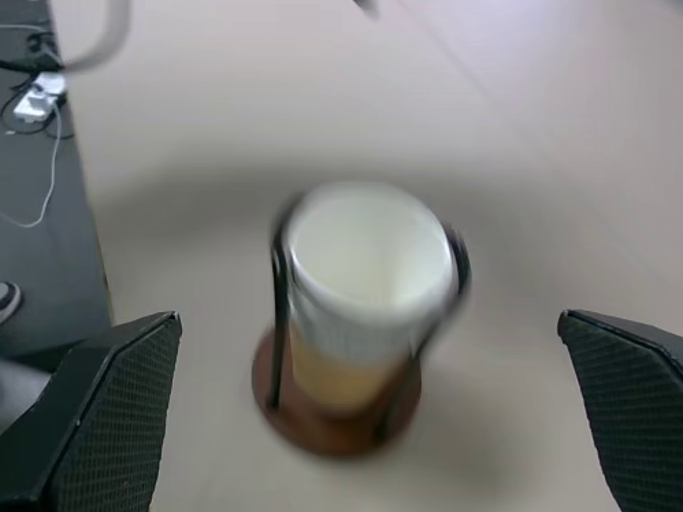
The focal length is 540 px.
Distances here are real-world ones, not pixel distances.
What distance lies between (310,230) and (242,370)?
13.2 centimetres

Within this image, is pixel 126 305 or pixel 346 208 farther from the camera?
pixel 126 305

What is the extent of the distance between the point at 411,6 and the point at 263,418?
558 millimetres

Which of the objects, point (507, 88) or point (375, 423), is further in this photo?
point (507, 88)

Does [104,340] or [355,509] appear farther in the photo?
[355,509]

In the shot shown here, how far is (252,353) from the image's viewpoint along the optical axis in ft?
1.114

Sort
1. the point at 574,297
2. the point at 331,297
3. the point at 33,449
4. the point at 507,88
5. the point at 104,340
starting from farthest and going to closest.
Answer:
the point at 507,88 → the point at 574,297 → the point at 331,297 → the point at 104,340 → the point at 33,449

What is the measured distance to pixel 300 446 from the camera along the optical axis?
11.80 inches

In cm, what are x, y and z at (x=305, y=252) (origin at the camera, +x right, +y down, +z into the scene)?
(-1.6, -0.1, 23.4)

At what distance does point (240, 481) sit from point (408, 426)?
0.103m

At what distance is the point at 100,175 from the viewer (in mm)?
420

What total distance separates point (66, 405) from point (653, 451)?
7.9cm

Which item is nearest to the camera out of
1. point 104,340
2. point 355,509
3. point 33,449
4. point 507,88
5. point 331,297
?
point 33,449

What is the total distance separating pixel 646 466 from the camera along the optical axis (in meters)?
0.079

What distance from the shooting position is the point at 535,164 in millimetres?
504

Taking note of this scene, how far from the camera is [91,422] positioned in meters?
0.063

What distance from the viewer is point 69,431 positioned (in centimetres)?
6.0

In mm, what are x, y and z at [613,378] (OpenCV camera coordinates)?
(44, 20, 88)

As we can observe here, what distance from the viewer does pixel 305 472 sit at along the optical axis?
298 mm

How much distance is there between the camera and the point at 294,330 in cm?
26.0

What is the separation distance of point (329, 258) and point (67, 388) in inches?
6.75

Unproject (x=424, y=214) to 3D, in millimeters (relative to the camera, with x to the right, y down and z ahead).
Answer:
(38, -19, 253)

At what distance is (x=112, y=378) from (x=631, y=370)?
0.076 metres
